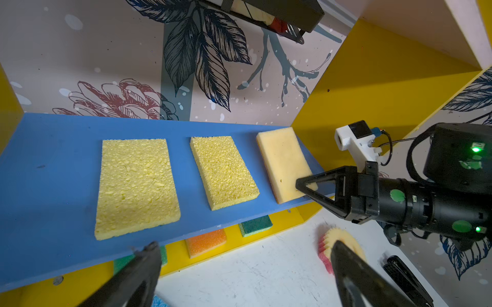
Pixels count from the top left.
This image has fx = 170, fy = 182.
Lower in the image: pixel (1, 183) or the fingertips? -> The fingertips
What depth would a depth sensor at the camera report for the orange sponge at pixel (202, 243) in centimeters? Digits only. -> 30.7
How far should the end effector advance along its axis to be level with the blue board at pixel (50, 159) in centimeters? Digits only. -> 11.6
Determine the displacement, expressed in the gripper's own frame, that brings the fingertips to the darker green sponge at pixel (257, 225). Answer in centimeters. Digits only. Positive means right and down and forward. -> [2.9, 21.4, 20.1]
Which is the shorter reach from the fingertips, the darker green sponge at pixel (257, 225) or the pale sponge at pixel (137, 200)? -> pale sponge
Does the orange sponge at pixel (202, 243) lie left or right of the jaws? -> left
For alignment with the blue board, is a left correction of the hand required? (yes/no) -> Yes
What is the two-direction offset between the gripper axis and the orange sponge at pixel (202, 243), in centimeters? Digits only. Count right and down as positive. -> [-7.3, 19.0]
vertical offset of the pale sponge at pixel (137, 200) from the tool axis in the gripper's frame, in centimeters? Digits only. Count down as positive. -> 4.5
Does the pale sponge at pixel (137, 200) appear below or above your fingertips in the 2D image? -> Above
